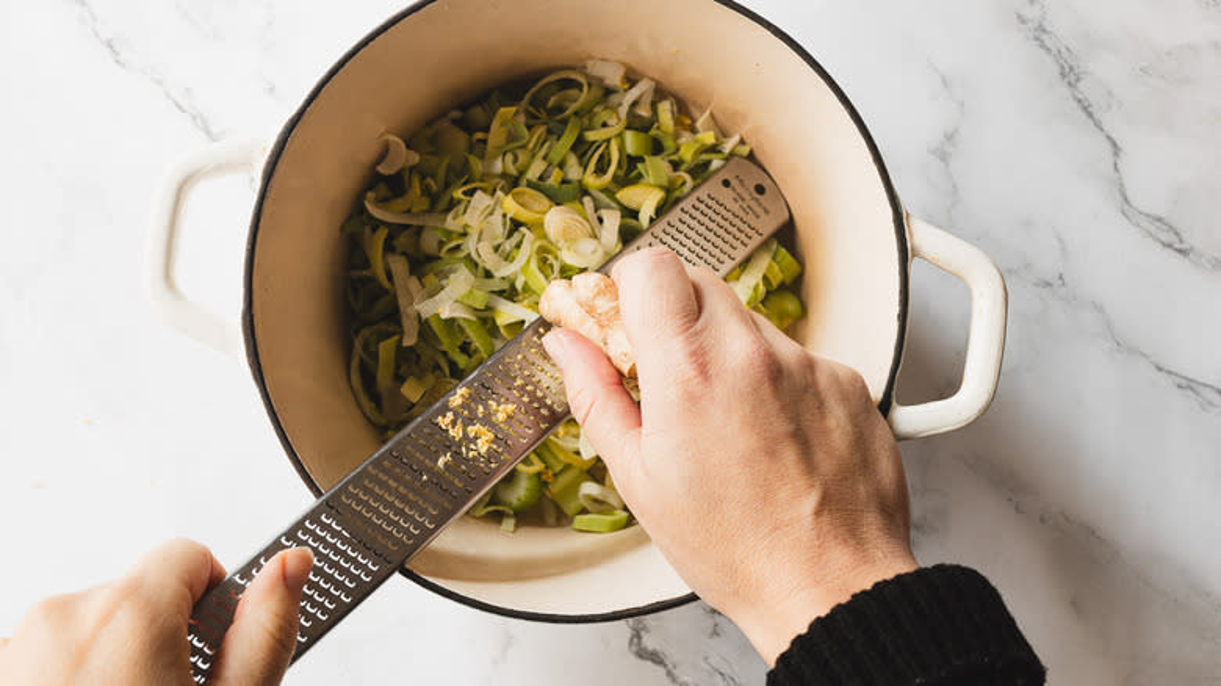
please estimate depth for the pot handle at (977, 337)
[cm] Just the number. 32.8
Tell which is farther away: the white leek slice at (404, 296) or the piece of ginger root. white leek slice
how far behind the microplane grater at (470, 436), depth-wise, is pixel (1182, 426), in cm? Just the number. 8.2
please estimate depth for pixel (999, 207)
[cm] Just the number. 43.1
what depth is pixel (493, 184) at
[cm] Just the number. 40.9
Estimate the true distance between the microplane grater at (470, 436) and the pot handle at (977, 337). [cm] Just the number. 15.9
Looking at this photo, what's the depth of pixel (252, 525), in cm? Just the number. 42.7
